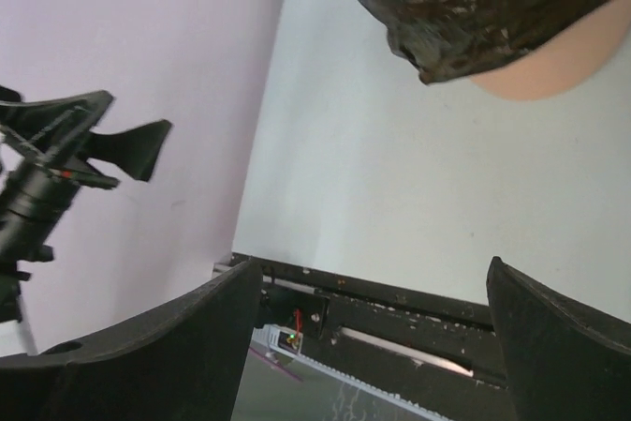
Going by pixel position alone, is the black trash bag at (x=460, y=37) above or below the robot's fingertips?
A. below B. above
B.
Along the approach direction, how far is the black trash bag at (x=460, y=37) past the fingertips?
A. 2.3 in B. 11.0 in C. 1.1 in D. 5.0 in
B.
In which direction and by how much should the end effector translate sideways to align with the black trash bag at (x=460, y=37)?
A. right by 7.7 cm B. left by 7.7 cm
A.
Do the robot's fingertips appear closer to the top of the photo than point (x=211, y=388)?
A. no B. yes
B.
